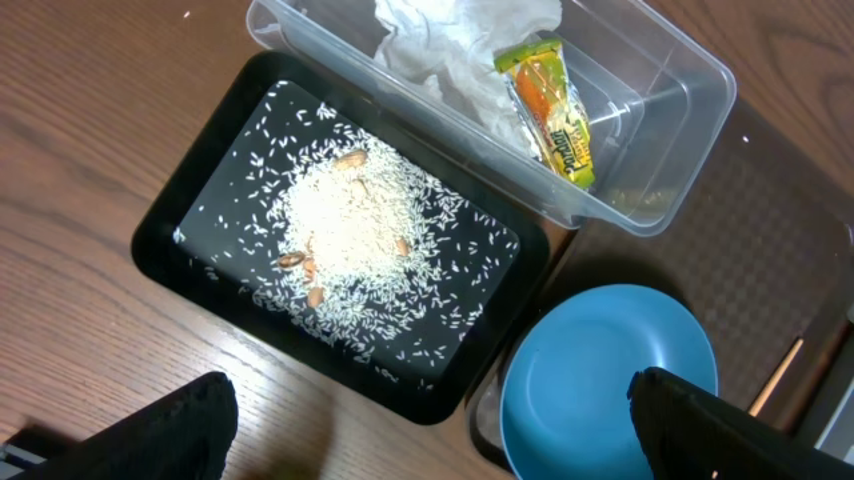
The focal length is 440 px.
jaw alignment to the snack wrapper at x=531, y=67 ... 7.8 cm right / 4.6 cm up
gripper lateral delta to the tray at x=206, y=239 ... 17.5 cm left
lens-to-tray at x=206, y=239 distance ... 33.8 cm
the snack wrapper at x=531, y=67 approach depth from the jaw tips ... 28.3 cm
